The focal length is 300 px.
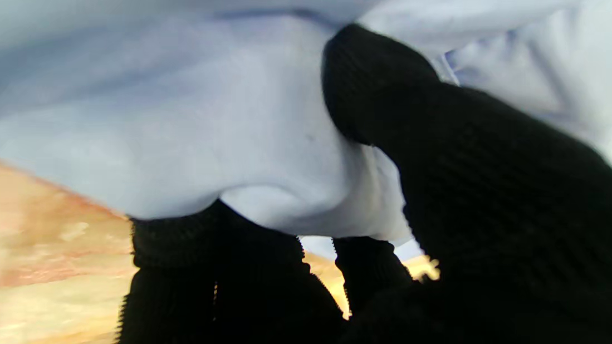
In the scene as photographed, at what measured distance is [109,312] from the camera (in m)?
0.290

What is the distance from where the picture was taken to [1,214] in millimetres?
127

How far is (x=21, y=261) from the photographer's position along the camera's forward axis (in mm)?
166

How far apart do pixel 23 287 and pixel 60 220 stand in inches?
4.09

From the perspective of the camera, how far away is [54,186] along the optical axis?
120 millimetres

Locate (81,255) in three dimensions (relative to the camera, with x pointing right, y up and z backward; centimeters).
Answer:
(-13.0, -4.8, -17.6)

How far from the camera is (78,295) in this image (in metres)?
0.230

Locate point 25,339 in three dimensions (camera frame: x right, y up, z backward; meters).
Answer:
(-0.284, -0.169, -0.308)

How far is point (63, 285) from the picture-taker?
20.9 cm

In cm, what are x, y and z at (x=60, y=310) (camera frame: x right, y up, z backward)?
(-20.4, -11.6, -25.5)

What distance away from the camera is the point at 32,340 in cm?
31.8

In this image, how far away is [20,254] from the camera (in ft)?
0.525

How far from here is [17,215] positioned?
0.428 feet
